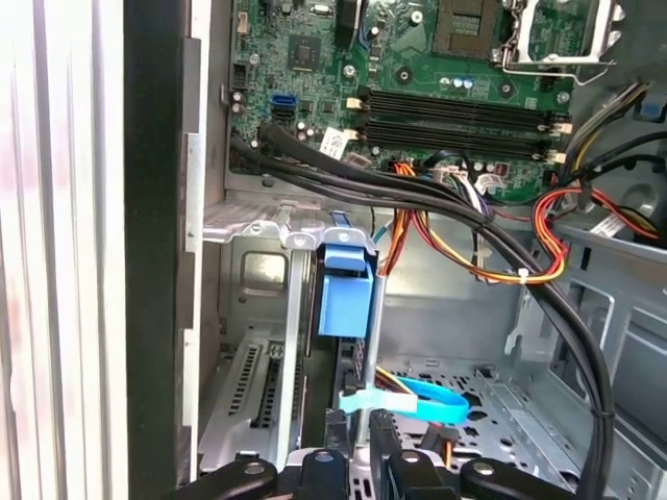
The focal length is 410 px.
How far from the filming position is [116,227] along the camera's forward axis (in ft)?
0.487

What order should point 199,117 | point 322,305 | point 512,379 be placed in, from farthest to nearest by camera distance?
point 512,379 > point 322,305 > point 199,117

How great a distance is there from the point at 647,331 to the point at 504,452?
11.2cm

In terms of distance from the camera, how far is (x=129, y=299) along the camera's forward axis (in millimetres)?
155

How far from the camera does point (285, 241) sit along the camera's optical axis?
0.171 m

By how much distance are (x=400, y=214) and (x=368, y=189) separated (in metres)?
0.032

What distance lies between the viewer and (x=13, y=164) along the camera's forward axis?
0.141 meters

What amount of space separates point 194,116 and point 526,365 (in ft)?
1.009

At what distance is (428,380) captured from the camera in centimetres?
33.5

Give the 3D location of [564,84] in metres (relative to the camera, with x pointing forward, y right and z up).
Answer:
(0.296, 0.167, 0.123)

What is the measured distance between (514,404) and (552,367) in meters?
0.067

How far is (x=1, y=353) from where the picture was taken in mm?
156

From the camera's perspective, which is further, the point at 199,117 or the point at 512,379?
the point at 512,379

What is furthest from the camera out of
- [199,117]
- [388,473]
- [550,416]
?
[550,416]

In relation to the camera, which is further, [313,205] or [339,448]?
[313,205]

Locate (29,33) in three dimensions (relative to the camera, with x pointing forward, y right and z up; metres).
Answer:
(0.134, -0.100, 0.072)

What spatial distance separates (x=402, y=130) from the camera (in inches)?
11.49

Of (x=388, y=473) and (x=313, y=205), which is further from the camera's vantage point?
(x=313, y=205)

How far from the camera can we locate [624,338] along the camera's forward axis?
232mm

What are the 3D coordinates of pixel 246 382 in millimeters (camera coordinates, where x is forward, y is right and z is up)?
(272, -58, -85)

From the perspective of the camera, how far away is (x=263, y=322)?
1.110 ft

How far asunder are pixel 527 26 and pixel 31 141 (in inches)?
11.82
